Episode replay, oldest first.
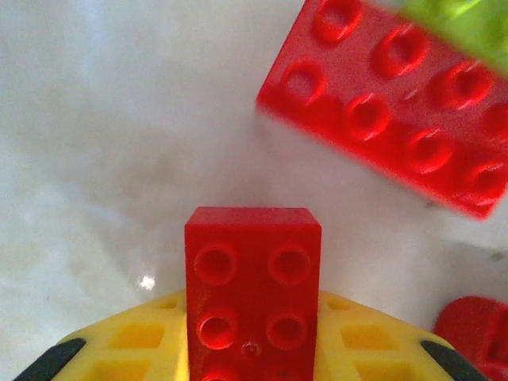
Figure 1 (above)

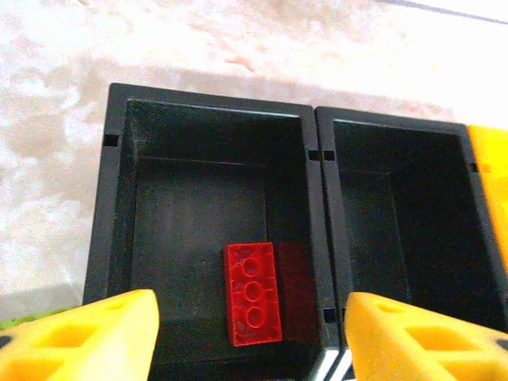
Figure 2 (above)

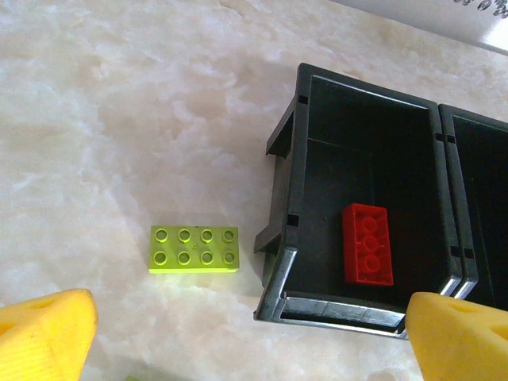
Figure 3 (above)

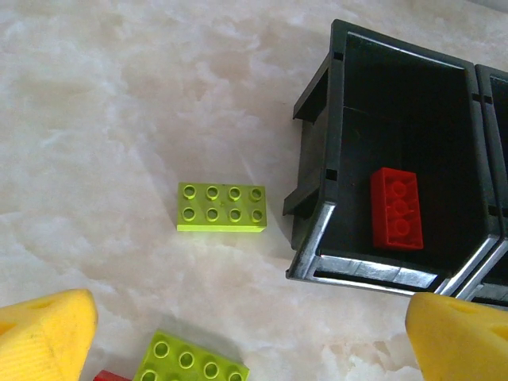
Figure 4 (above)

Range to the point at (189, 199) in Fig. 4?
219 mm
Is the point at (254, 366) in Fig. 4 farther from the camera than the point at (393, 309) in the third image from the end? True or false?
True
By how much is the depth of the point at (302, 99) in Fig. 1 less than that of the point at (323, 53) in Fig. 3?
288 mm
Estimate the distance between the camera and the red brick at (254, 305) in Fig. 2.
205 mm
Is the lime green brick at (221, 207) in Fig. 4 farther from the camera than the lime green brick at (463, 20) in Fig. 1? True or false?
True
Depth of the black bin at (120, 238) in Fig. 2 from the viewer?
167 mm
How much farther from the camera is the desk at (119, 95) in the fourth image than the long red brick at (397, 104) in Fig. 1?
185 mm
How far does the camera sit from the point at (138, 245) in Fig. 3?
234 mm
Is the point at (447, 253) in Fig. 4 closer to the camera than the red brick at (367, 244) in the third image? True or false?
True
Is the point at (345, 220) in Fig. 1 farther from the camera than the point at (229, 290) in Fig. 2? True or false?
False
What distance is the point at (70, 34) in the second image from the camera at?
257 mm
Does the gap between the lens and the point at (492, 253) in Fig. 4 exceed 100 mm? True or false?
True
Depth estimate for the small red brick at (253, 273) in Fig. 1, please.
72 mm
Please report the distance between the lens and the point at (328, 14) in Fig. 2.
339 mm
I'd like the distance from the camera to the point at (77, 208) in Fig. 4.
219 mm
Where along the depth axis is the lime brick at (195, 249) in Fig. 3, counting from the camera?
222 mm
